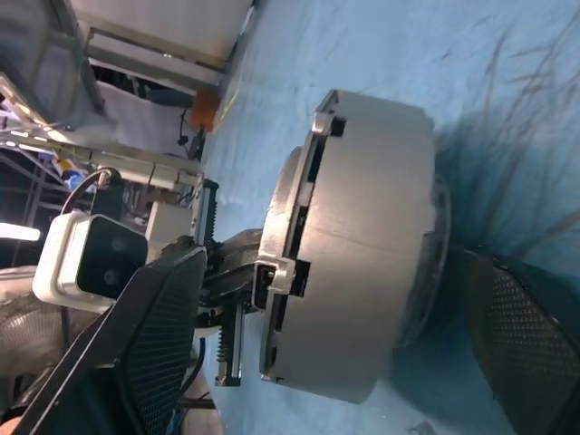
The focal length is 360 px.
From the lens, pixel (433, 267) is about 0.093 metres away.
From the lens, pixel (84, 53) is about 0.904 metres away.
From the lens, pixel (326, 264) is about 0.081 metres away.
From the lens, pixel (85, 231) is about 0.174 metres away.
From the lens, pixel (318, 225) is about 0.082 metres away.
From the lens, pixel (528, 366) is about 0.069 metres away.
